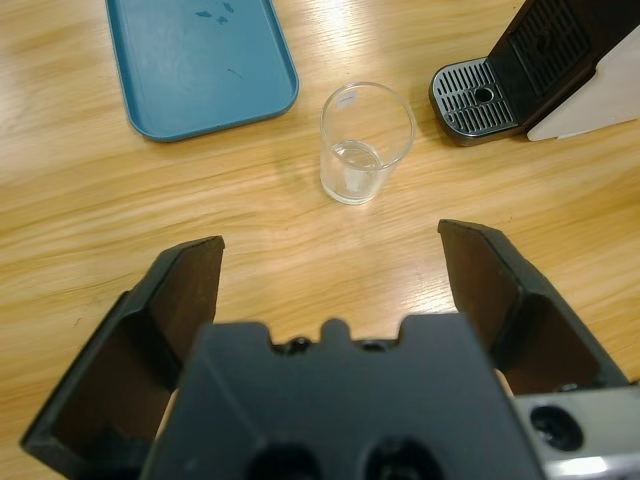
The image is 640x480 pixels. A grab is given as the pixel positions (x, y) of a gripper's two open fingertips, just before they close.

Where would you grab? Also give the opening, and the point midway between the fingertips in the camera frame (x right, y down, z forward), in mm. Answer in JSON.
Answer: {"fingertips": [[311, 125], [412, 161]], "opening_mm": 90, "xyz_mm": [30, -97, 249]}

